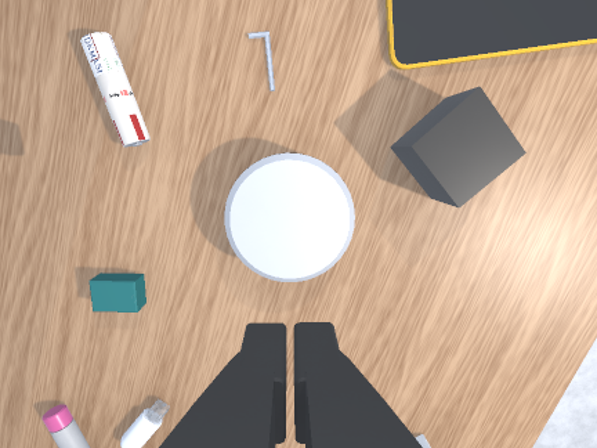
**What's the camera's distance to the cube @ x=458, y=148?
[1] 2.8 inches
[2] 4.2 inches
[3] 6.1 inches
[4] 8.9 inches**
4

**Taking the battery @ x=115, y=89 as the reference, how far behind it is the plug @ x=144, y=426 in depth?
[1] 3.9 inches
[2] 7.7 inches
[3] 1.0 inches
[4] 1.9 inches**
4

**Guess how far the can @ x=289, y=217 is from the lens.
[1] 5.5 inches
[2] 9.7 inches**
2

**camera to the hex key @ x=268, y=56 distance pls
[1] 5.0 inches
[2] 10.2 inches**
2

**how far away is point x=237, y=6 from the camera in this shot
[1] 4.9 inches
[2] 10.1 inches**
2

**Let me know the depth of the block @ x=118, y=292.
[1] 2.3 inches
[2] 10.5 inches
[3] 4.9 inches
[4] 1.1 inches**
2

